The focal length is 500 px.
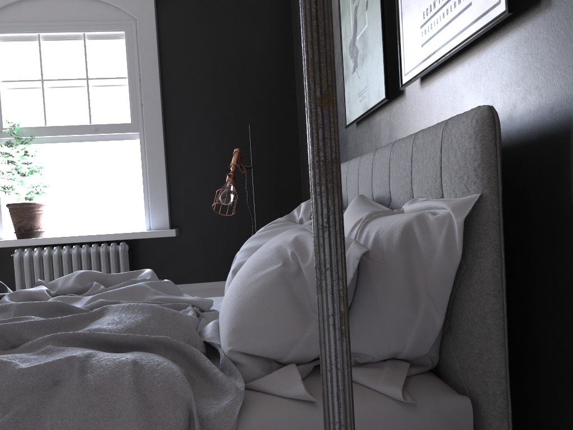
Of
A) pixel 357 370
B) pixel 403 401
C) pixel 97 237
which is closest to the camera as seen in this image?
pixel 403 401

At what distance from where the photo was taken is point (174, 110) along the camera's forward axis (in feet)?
16.8

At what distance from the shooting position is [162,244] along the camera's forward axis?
16.9ft

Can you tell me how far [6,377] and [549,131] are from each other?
148cm

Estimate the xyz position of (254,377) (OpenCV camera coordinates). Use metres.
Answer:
(-0.09, 0.42, 1.37)

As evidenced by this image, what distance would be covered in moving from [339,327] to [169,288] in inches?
74.4

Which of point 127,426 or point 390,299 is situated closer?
point 127,426

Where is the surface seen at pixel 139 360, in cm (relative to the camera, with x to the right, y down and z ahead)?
(-39, 36, 132)

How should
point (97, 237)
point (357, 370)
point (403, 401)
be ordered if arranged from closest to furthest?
point (403, 401) → point (357, 370) → point (97, 237)

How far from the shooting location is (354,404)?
1.24 metres

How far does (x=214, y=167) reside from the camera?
5.18m

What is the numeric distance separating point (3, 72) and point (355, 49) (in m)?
3.87

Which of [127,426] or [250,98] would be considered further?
[250,98]

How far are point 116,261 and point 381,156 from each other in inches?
140

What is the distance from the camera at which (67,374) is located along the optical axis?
1.27 metres

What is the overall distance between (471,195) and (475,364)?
436 millimetres

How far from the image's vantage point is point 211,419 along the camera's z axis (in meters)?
1.18

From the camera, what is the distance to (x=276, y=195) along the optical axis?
5266 millimetres

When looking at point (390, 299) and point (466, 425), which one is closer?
point (466, 425)

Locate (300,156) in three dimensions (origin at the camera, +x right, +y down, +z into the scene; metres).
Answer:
(0.15, -0.72, 5.23)

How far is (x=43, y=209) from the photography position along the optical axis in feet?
15.7

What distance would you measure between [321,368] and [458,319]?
928mm

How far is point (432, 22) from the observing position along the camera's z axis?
167 centimetres
